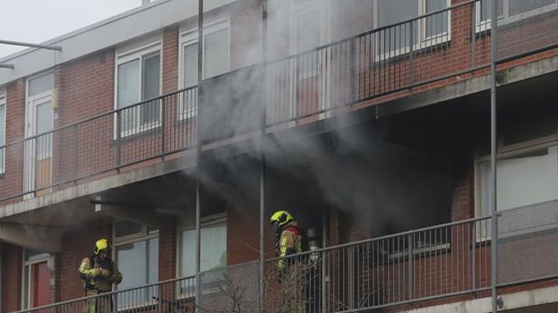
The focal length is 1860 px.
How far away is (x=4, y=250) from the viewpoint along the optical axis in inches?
1286

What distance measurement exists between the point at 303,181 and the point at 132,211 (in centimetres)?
420

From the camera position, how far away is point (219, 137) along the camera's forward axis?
25.8 meters

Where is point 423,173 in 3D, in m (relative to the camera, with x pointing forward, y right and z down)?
(24.41, 1.88, 0.23)

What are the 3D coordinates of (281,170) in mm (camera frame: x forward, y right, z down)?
(25427, 37, 189)

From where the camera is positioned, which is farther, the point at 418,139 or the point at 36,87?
the point at 36,87

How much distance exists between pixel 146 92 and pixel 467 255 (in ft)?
28.3

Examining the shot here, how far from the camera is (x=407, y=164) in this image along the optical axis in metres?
24.5

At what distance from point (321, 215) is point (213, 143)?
1.80 m

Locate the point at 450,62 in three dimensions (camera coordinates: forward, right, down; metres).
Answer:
(23.57, 2.17, -1.19)

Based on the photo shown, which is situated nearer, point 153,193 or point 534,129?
point 534,129

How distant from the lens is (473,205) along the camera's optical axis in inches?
920

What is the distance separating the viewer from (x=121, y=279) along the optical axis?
95.5 ft

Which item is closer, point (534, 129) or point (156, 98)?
point (534, 129)

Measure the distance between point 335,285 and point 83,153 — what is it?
698 cm

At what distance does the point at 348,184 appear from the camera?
25144mm

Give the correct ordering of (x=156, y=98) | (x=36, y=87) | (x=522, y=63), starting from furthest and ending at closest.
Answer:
(x=36, y=87) → (x=156, y=98) → (x=522, y=63)

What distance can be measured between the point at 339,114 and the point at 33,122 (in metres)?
9.71

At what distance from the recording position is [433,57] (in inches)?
938

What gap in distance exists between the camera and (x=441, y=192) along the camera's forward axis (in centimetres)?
2411

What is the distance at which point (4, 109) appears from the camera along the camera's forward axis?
33.0 meters

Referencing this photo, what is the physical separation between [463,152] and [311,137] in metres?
2.11

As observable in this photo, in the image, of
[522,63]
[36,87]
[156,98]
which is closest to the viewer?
[522,63]
